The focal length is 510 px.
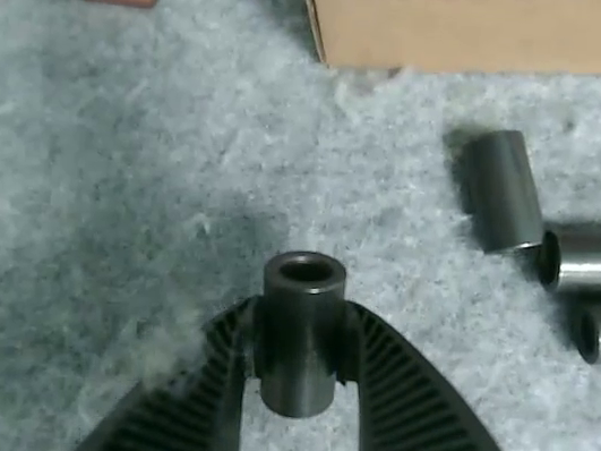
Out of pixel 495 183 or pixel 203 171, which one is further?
pixel 203 171

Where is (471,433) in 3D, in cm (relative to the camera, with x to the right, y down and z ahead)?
(2.8, 3.4, 8.3)

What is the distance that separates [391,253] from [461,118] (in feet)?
0.165

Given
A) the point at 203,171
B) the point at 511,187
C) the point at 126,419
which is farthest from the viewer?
the point at 203,171

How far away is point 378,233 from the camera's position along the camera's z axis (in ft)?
0.522

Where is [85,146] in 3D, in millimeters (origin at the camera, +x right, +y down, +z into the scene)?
(-73, -27, 178)

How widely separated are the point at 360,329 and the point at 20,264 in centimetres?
11.9

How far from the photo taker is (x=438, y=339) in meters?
0.150

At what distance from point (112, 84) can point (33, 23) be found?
1.63 inches

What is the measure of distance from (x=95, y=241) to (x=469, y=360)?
12.3 centimetres

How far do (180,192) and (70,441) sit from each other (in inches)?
3.21

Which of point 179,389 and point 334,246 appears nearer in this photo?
point 179,389

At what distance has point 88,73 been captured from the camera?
0.184 meters

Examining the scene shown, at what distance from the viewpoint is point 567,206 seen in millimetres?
153

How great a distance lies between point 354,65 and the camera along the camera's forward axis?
0.166 metres

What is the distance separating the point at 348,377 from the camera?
115 mm

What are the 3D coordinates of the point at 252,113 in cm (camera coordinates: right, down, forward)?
(-1.6, -3.8, 17.4)

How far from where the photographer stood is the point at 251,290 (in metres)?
0.160

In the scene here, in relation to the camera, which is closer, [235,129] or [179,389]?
[179,389]

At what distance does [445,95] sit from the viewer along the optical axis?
16.6 centimetres

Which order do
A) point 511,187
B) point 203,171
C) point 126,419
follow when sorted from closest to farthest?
point 126,419 < point 511,187 < point 203,171

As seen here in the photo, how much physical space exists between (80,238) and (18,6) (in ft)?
0.309

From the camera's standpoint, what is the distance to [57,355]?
0.164m
